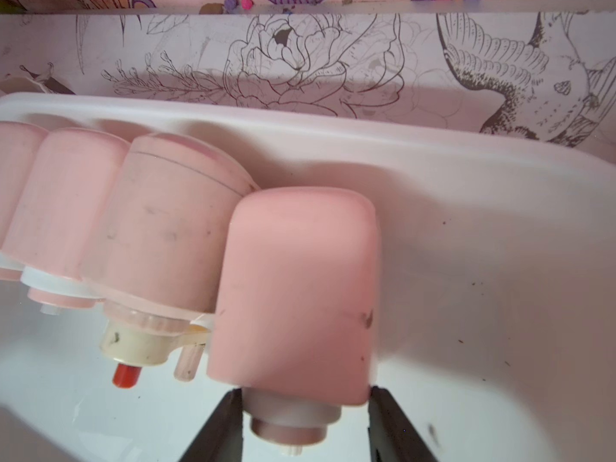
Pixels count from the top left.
end effector centering move for the pink sharpener at (293, 284) (cm; positive means right and down): (-0.5, -4.0)
forward distance from the gripper tips along the tool axis to the pink sharpener at (293, 284) (cm): 0.8
